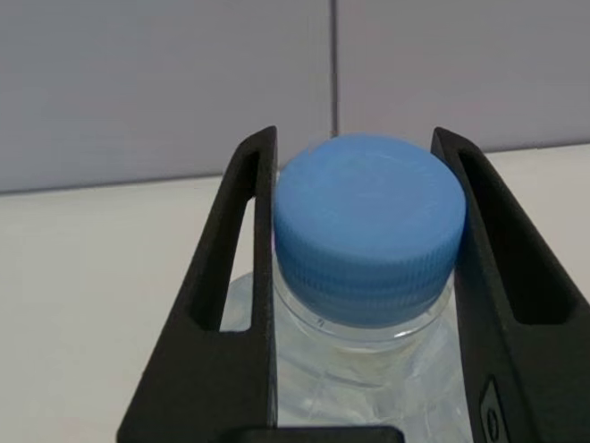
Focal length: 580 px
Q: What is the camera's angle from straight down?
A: 45°.
